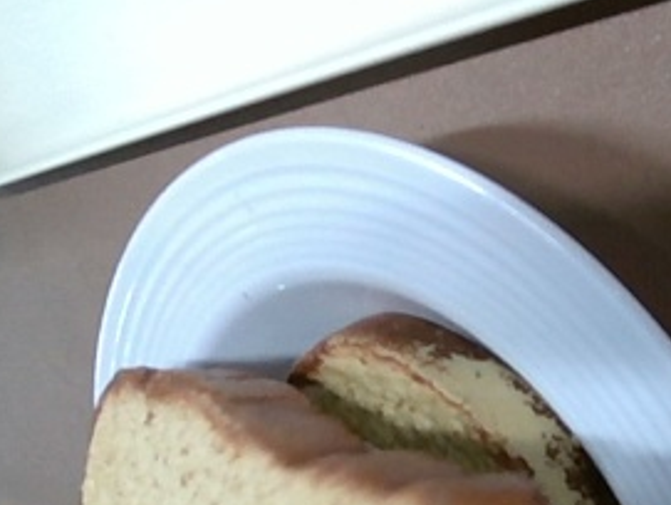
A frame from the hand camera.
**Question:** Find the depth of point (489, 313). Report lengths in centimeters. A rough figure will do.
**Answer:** That's 17 cm.

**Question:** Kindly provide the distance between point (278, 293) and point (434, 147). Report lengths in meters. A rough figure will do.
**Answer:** Just about 0.05 m.

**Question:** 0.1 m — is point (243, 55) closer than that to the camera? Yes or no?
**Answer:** no

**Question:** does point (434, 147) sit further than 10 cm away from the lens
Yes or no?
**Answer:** yes

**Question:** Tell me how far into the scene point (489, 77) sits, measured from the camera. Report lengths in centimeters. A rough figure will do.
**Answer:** Around 20 cm.

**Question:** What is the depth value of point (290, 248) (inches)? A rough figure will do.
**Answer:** Roughly 8 in from the viewpoint.

